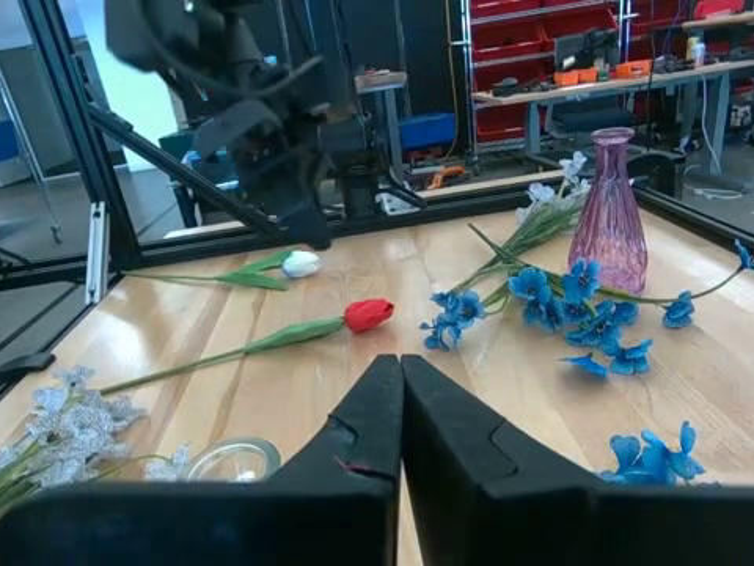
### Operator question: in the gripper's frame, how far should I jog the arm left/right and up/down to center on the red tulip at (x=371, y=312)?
right: 3 millimetres and down: 132 millimetres

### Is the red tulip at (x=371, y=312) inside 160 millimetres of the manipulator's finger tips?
no

